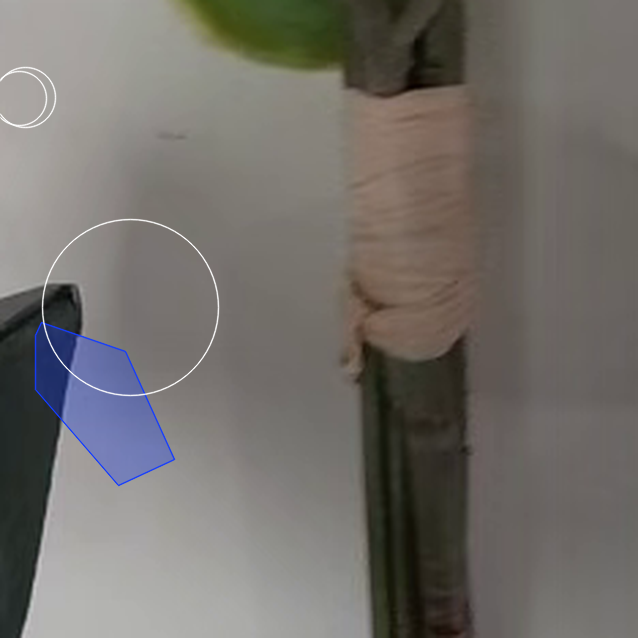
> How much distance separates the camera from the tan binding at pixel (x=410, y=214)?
10.6 cm, roughly.
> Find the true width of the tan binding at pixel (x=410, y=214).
Something like 1.3 cm.
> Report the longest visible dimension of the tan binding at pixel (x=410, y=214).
I'd put the tan binding at pixel (x=410, y=214) at 2.7 cm.
